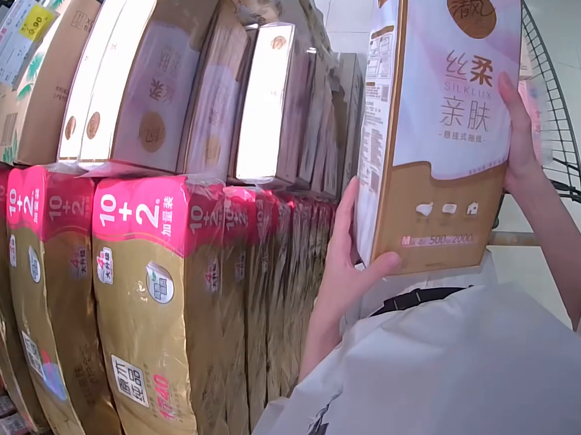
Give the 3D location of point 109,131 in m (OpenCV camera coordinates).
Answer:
(-0.237, -0.106, 0.335)

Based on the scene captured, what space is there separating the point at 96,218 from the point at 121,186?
80 mm

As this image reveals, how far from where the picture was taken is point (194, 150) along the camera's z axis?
495mm

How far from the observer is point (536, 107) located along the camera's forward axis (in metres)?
0.616

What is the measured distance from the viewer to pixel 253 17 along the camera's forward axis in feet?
1.927

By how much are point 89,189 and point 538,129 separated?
1.040 metres

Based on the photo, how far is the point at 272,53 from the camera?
59.3 cm

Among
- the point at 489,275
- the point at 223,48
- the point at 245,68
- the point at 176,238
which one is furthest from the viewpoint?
the point at 245,68

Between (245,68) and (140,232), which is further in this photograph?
(245,68)

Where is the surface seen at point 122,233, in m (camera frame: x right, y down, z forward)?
(-0.241, 0.022, 0.392)

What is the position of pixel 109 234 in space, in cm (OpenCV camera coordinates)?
(-27.3, 2.5, 40.3)

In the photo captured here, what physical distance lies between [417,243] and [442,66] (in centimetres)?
18.3

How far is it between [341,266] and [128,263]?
0.292 metres

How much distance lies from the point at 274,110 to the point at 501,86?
436 mm

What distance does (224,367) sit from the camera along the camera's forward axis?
1.527 ft

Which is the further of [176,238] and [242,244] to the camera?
[242,244]

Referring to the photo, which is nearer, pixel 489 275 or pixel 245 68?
pixel 489 275

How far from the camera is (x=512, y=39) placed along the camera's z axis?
21.5cm

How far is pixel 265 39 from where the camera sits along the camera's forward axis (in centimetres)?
59.7

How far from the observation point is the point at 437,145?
25.8cm

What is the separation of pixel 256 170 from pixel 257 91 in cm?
16.7

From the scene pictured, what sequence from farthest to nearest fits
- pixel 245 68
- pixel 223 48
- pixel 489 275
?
pixel 245 68, pixel 223 48, pixel 489 275

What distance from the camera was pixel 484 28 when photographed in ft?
0.694
